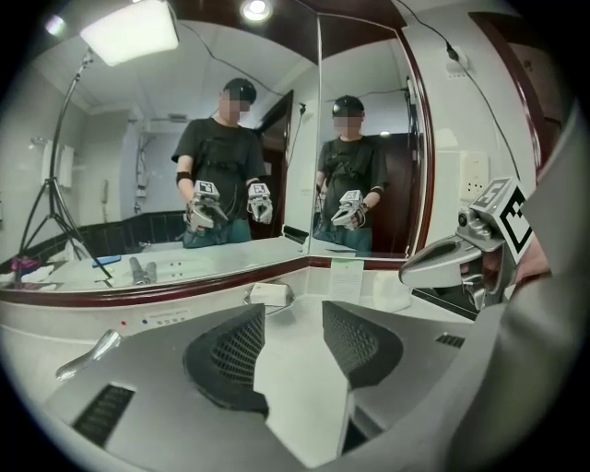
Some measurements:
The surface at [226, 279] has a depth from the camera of 10.5 inches.
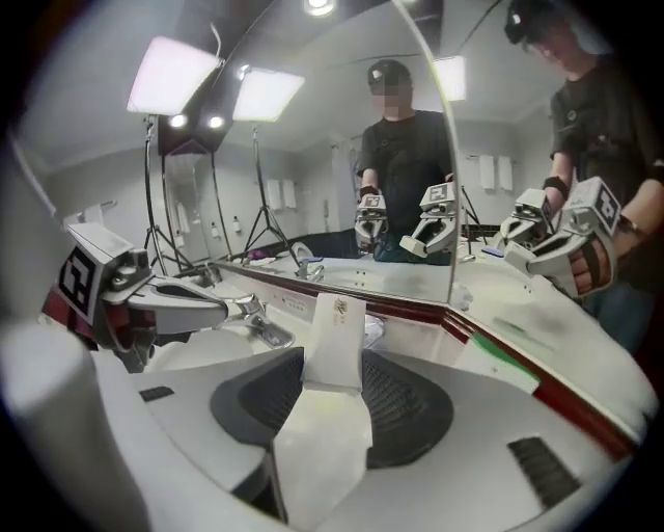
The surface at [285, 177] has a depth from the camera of 72.7 inches.
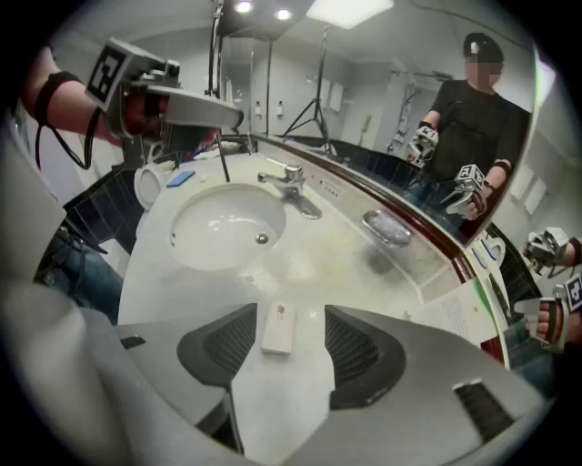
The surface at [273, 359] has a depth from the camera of 5.8 inches.
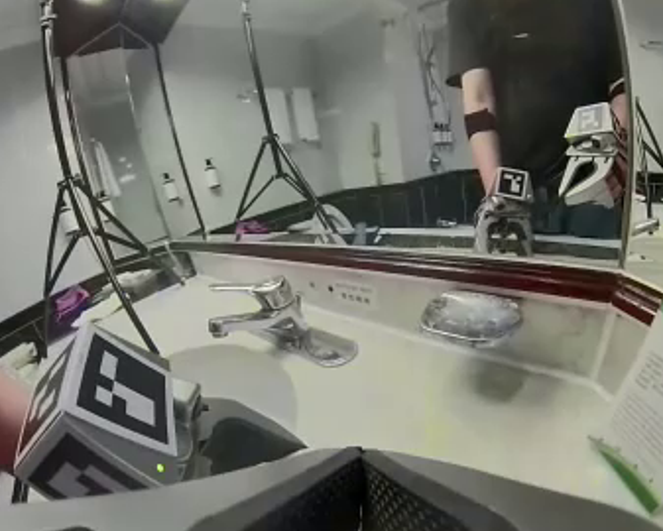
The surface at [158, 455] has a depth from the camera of 4.7 inches.
